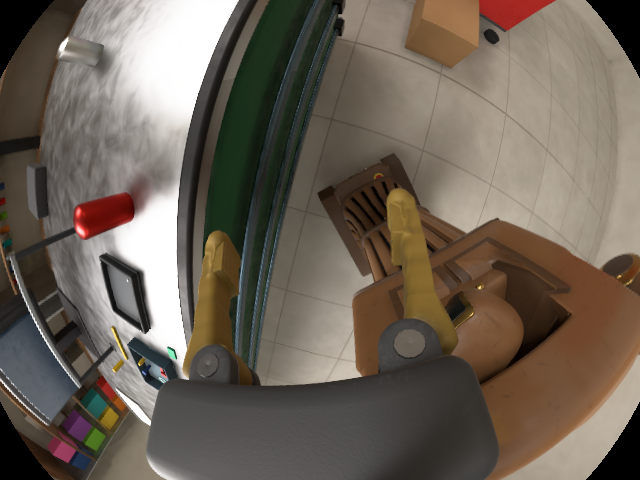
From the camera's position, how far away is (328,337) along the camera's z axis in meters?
1.534

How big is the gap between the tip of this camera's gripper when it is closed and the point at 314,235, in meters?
1.148

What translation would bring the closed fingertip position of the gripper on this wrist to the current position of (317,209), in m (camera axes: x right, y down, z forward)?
(-0.006, -0.167, 1.097)

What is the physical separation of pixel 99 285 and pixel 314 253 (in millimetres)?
1117

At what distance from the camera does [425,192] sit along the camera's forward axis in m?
1.145

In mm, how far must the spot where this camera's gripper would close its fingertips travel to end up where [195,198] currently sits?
204

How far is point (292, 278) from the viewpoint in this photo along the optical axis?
1.389 meters

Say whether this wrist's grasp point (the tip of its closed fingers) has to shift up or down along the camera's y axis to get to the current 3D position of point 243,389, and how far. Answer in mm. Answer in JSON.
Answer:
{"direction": "down", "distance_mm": 44}

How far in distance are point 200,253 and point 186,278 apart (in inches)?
2.09

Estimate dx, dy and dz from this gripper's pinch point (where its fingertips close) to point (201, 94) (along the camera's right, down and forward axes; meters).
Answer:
(-0.142, -0.176, 0.066)

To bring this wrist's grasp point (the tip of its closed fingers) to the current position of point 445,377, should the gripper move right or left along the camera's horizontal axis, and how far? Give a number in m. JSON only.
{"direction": "right", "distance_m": 0.033}

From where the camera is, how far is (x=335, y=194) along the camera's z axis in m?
1.016

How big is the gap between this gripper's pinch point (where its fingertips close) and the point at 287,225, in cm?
115.9

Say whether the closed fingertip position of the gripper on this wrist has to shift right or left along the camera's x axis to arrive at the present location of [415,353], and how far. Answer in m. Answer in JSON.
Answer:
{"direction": "right", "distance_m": 0.034}

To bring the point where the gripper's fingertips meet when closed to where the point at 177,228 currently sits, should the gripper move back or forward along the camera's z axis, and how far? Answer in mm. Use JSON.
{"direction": "forward", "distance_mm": 127}

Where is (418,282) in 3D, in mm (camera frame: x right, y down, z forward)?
(35, 15, 71)

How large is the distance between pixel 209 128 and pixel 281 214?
0.683 metres

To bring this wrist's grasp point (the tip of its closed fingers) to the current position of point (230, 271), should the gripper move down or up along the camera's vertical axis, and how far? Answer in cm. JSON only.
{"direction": "down", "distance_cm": 2.6}

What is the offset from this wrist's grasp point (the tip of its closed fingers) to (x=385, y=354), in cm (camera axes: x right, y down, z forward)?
(2.6, 3.9, -8.4)

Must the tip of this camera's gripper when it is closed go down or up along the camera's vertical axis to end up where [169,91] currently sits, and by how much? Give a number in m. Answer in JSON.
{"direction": "up", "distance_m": 0.209}
